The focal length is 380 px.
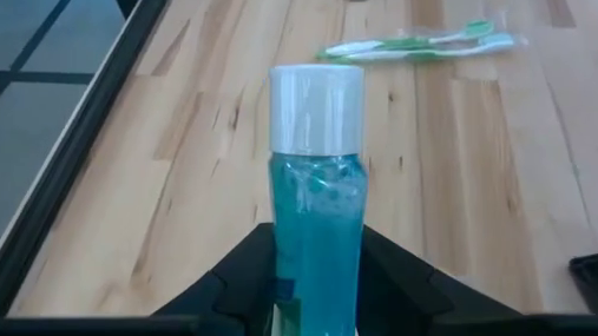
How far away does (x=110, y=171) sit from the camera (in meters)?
0.365

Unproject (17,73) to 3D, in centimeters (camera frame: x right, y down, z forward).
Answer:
(-141.1, -47.2, 181.7)

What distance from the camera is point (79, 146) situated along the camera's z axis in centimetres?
37.3

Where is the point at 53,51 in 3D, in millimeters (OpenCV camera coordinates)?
(-1273, -606, 1897)

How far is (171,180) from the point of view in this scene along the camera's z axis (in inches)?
13.89

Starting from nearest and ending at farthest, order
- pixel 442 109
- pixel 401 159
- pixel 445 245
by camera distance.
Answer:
pixel 445 245
pixel 401 159
pixel 442 109

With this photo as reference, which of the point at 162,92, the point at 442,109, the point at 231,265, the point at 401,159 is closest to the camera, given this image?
the point at 231,265

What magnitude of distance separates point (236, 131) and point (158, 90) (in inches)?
4.63

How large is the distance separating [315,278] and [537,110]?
361 mm

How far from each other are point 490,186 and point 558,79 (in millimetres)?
149

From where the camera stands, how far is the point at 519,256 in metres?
0.290

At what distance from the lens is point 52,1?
2160 millimetres

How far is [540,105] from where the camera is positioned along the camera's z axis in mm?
366

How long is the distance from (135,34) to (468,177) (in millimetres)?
415

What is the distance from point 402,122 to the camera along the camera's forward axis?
1.211ft

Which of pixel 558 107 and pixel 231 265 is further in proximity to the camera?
pixel 558 107

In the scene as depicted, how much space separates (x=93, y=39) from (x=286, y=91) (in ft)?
7.282

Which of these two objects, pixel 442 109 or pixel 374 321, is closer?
pixel 374 321

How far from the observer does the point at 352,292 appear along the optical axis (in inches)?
3.49

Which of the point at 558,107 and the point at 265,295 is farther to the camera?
the point at 558,107

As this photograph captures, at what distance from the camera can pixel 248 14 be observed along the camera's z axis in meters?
0.487

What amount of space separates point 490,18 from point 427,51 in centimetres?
9.7

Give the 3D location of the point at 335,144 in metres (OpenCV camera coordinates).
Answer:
(0.008, -0.005, 0.083)
